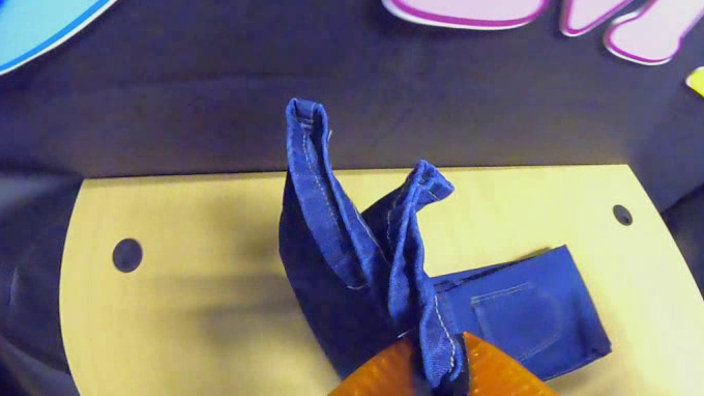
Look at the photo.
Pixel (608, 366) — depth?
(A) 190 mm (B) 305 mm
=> B
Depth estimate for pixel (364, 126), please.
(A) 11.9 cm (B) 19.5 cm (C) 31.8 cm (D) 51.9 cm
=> C
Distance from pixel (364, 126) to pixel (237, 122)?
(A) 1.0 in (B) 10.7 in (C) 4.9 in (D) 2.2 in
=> C
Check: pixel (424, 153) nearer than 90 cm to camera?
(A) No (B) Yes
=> B
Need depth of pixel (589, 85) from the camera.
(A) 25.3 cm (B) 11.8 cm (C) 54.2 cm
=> A
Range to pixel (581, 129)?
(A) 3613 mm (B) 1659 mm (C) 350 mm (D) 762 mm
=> C
